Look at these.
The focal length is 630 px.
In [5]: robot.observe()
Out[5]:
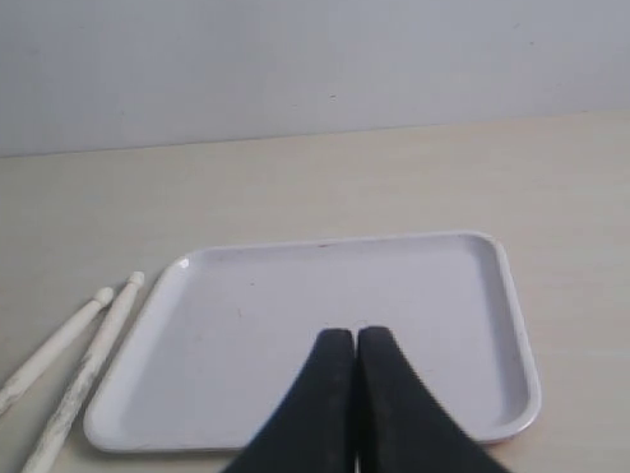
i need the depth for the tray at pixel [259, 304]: 18.0 inches.
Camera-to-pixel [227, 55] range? 26.8 inches.
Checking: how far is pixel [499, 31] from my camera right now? 24.3 inches.
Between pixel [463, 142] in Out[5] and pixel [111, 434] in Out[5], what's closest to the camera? Pixel [111, 434] in Out[5].
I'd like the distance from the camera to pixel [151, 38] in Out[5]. 26.8 inches.
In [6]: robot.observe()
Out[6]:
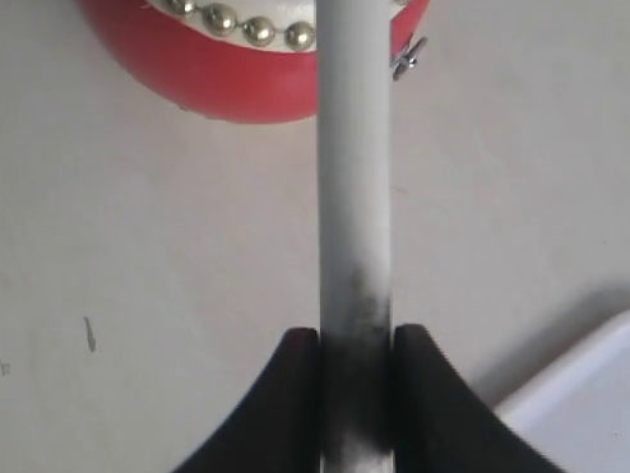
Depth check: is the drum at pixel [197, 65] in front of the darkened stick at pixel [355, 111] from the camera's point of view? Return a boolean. False
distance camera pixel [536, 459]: 2.9 inches.
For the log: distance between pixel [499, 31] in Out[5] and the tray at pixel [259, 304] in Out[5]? 14.8 inches.
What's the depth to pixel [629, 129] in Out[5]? 24.0 inches.
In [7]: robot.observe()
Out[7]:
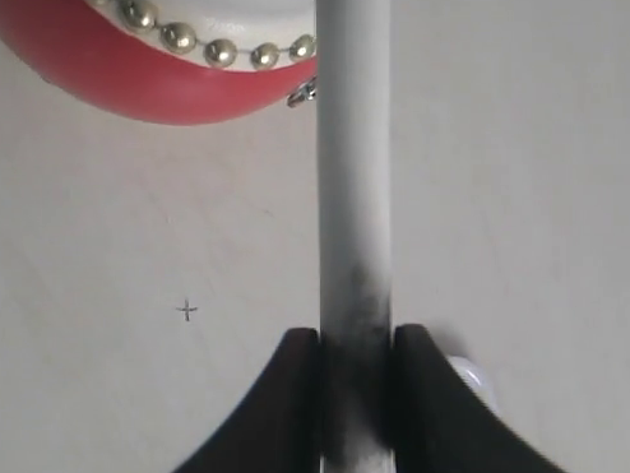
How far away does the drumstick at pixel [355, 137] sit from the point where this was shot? 3.8 inches.
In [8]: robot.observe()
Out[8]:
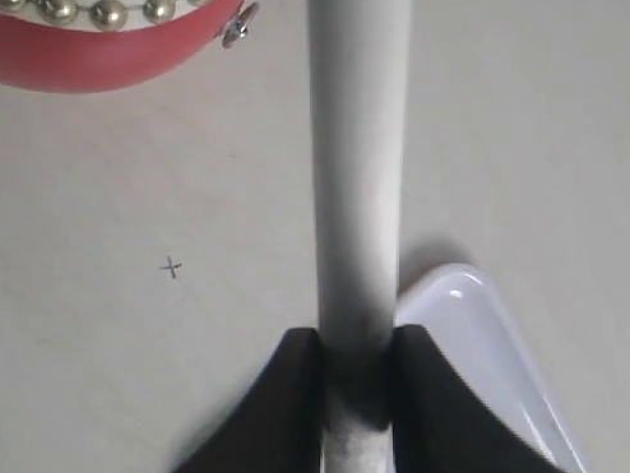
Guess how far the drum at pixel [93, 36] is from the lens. 6.9 inches.
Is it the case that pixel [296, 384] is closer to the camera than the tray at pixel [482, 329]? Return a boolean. True
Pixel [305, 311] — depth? 12.3 inches.
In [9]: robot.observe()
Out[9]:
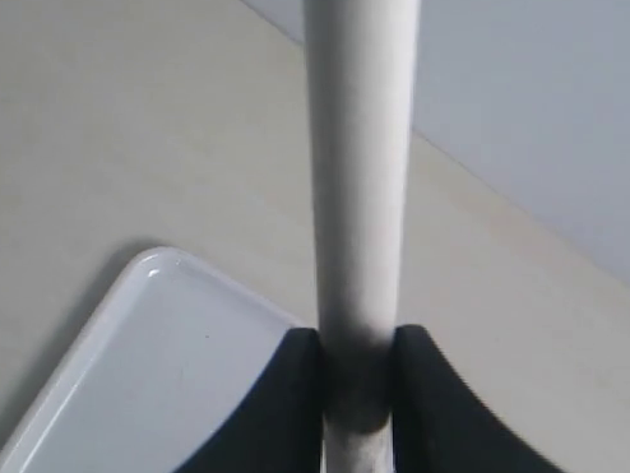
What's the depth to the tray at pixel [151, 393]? 17.0 inches.
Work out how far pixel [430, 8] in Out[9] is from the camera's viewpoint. 19.3 inches.
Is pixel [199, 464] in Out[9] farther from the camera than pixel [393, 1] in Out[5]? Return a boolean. False
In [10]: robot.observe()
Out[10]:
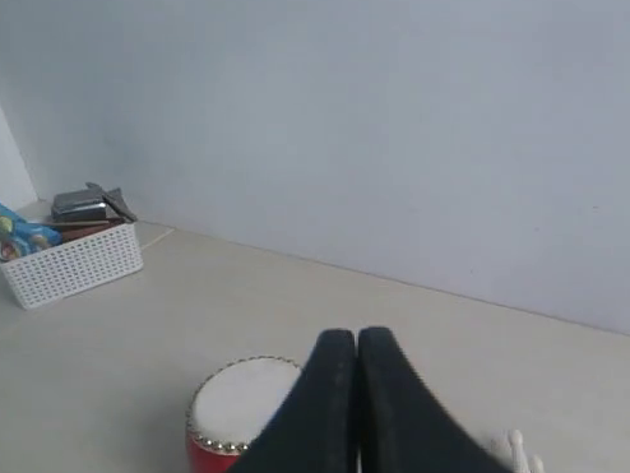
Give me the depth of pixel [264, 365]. 25.6 inches.
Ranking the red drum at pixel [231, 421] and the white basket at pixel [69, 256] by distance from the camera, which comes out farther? The white basket.
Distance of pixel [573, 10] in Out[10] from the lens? 23.6 inches.
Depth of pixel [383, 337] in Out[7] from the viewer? 4.1 inches.
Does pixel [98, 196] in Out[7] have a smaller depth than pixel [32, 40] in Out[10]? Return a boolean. True
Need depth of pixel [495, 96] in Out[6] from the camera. 12.7 inches.
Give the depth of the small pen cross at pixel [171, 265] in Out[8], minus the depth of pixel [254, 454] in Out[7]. 8.0 inches.
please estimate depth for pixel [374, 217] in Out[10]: 35.7 inches.
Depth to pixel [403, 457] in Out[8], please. 4.0 inches.
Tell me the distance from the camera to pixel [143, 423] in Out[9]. 16.7 inches.
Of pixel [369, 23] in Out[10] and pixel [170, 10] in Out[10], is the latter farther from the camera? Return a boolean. True
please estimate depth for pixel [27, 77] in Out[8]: 7.7 inches.
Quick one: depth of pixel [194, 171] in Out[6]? 11.2 inches.
